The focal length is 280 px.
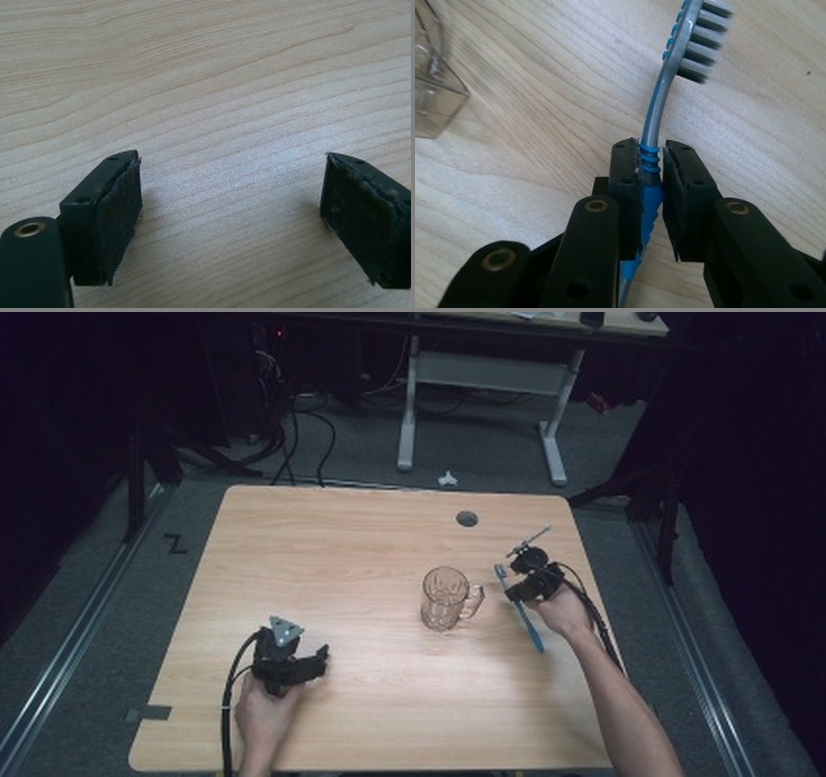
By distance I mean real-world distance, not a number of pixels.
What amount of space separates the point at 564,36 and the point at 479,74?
4.4 centimetres

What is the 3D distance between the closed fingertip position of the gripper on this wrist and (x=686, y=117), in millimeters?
38

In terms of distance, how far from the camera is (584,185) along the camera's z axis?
0.428 feet

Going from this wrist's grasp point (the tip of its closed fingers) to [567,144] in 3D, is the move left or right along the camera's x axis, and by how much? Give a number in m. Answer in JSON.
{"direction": "left", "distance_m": 0.037}

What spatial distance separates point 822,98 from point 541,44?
140 mm

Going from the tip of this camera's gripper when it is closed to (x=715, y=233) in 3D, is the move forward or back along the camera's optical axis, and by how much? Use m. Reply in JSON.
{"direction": "back", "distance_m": 0.043}

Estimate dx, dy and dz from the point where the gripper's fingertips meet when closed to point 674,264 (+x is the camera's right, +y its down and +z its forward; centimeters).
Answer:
(1.4, 4.5, 1.7)

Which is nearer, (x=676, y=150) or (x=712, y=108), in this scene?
(x=676, y=150)

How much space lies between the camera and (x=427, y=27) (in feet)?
0.438

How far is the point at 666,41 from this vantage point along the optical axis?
135 millimetres

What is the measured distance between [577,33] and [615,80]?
0.029 m

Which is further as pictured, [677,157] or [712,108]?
[712,108]

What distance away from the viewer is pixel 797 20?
13.7 centimetres

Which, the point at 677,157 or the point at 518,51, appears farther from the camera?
the point at 518,51

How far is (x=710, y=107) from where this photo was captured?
0.438 ft

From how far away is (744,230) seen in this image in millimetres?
62

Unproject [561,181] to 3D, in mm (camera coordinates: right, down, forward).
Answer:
(-27, 13, 131)

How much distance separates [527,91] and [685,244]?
9.9cm

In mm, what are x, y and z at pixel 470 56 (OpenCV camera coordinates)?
(-71, -46, 133)

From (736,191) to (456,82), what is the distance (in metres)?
0.142

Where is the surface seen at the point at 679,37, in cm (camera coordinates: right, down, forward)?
(1.8, -3.5, 8.4)

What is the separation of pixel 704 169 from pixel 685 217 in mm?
16

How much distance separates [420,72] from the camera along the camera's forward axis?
5.00 inches

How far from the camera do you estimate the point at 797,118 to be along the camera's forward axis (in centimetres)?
13.4

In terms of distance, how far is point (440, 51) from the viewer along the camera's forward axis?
5.25 inches
